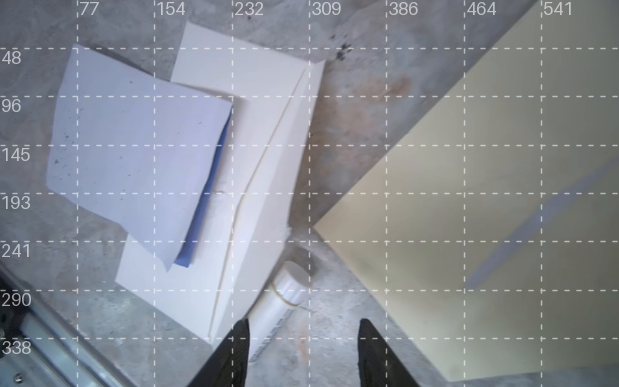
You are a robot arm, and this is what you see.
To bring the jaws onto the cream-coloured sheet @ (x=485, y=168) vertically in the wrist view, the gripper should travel 4.8 cm up.
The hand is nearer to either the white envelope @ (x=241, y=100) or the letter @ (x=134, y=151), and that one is the white envelope.
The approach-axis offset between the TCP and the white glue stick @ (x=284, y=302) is 4.1 cm.
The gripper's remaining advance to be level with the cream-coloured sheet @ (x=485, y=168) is 6.6 cm.
